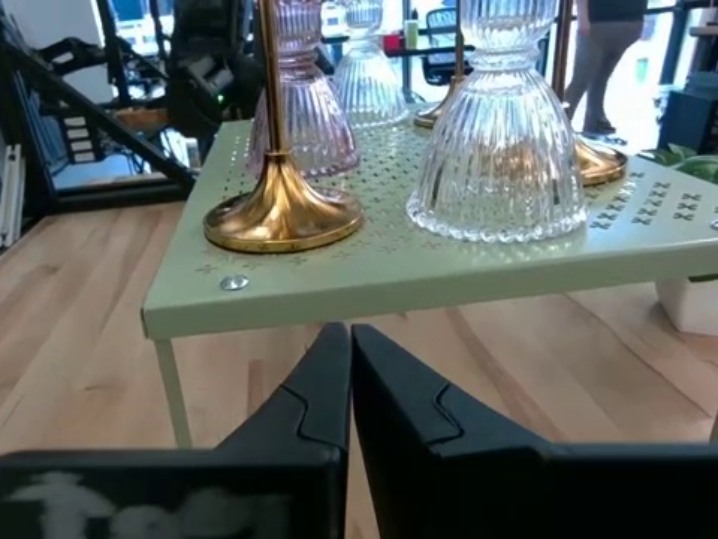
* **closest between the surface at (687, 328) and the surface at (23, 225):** The surface at (687, 328)
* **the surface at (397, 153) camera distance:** 0.30 metres
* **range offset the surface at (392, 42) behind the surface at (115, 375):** 3.67 metres
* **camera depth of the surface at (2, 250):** 0.58 metres
